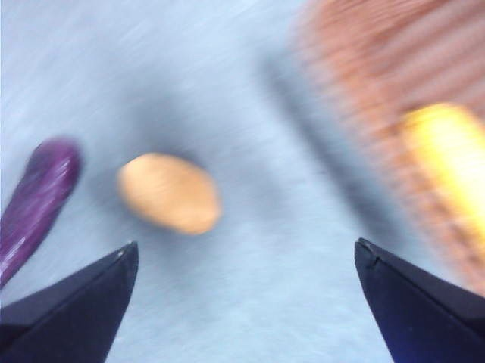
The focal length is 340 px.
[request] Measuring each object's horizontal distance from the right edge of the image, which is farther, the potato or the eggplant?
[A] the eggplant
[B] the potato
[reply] A
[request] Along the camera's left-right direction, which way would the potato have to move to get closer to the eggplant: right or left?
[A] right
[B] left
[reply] B
